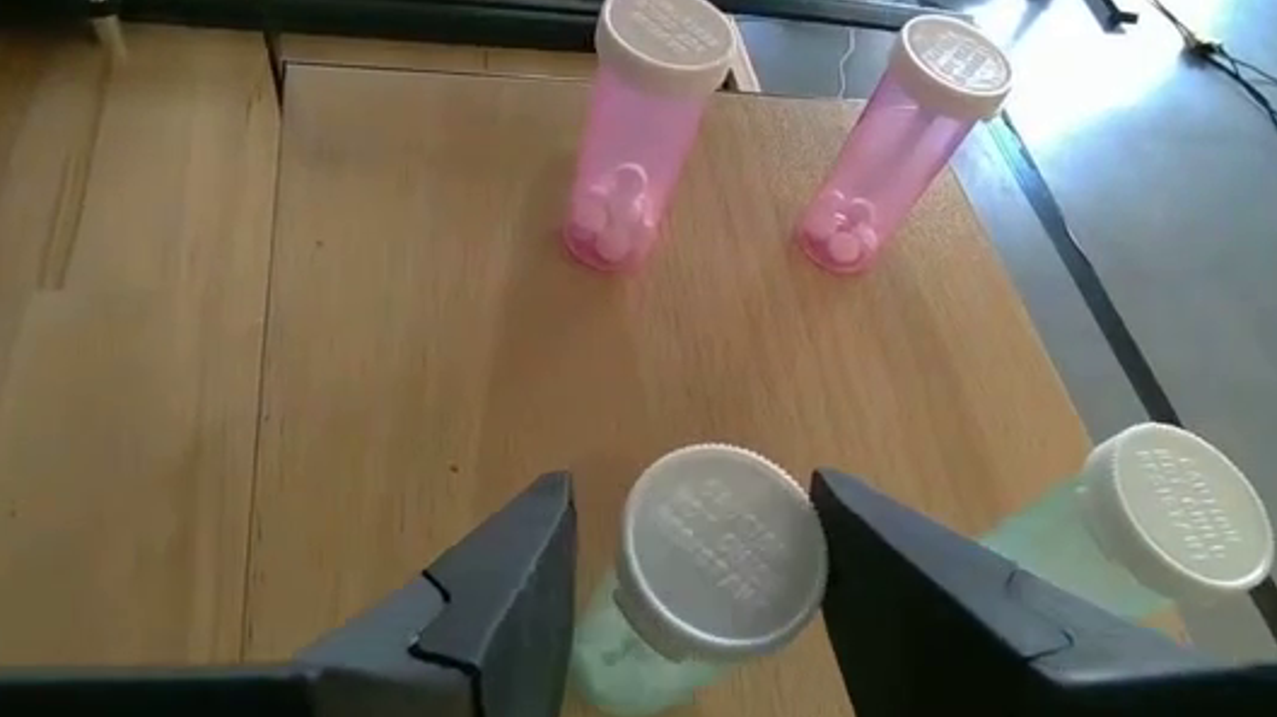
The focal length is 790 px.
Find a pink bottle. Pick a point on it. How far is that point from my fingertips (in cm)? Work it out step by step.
Where the fingertips would meet: at (708, 501), depth ~ 10.9 cm
Pink bottle: at (945, 85), depth ~ 15.9 cm
Ahead = object depth - fingertip depth = 15.9 - 10.9 = 5.0 cm
Right of the fingertips ~ 5.3 cm
Down from the fingertips ~ -7.6 cm
Straight-line distance = sqrt(ahead**2 + right**2 + down**2) = sqrt(5.0**2 + 5.3**2 + (-7.6)**2) = 10.5 cm
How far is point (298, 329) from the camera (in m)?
0.17
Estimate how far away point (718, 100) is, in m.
0.24
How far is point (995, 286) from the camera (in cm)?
22.4
